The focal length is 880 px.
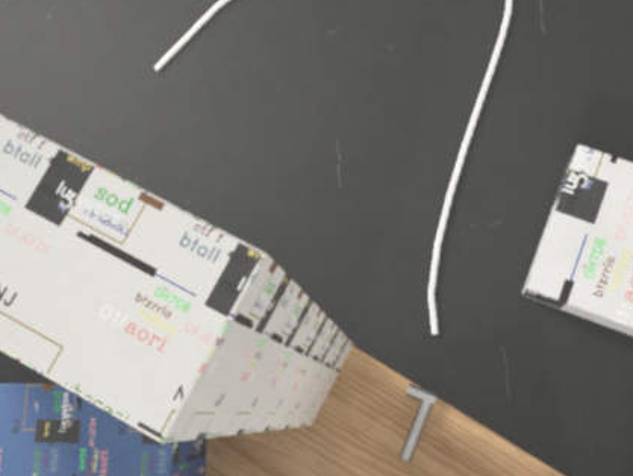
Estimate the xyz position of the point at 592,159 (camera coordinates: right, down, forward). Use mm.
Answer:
(160, -45, 502)

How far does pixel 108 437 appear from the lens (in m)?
0.456

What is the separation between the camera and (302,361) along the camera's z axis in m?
0.369

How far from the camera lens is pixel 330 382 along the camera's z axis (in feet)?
1.667

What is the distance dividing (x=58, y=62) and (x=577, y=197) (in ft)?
1.128

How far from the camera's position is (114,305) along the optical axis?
0.228 metres

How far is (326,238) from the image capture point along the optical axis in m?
0.540

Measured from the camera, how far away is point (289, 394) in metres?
0.382

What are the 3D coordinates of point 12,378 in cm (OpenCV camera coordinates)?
(-18.6, 8.6, 54.6)

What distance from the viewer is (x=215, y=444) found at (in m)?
0.523

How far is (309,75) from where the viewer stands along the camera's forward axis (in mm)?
562

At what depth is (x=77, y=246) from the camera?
232mm

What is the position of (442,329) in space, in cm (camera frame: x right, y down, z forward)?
(7.5, 5.5, 52.1)
